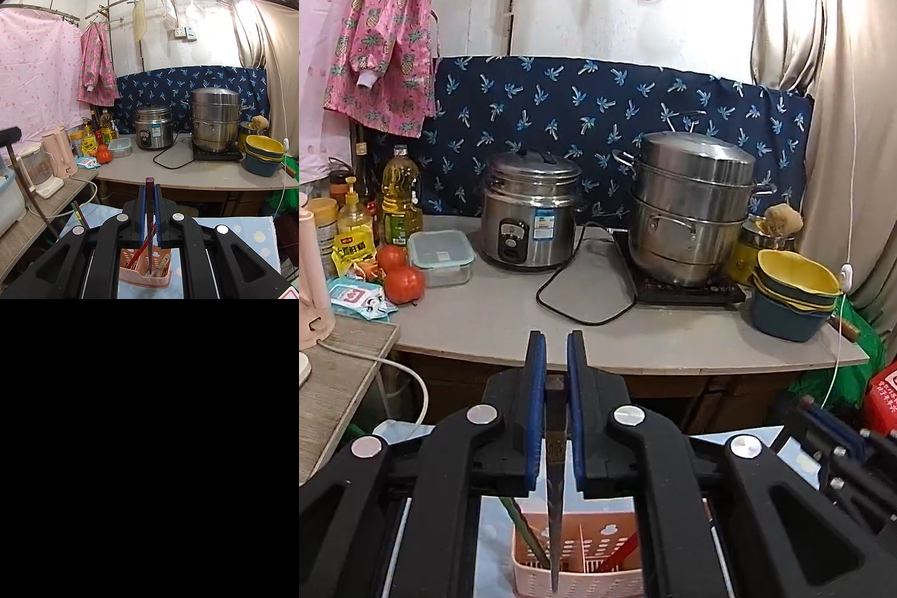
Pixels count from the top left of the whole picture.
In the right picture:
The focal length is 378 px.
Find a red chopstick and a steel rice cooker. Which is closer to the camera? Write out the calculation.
Red chopstick: at (619, 556), depth ≈ 27.1 cm
Steel rice cooker: at (530, 218), depth ≈ 85.7 cm
Depths: 27.1 < 85.7
Answer: red chopstick
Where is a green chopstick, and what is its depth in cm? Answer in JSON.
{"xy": [522, 531], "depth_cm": 25.5}
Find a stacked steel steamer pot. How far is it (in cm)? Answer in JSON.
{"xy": [693, 206], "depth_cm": 74.6}
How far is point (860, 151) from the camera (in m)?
0.843
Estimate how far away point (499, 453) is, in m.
0.071
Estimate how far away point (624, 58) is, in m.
1.076
